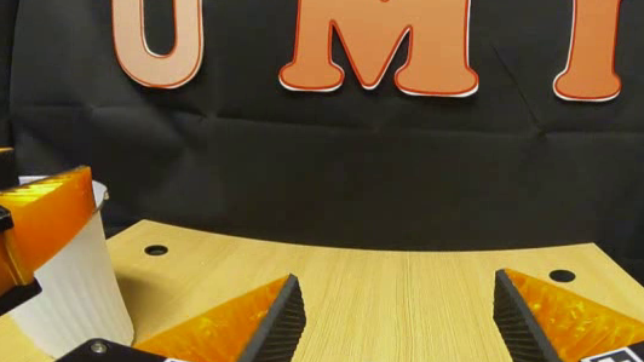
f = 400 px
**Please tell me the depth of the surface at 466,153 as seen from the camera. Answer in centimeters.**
64.0 cm

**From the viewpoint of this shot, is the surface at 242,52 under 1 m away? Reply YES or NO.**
YES

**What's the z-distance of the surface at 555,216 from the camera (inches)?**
26.1 in

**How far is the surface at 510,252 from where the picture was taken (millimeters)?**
706 mm

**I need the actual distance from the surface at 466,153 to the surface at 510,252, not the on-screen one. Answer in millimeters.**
264 mm

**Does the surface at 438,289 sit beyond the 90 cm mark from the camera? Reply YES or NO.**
NO

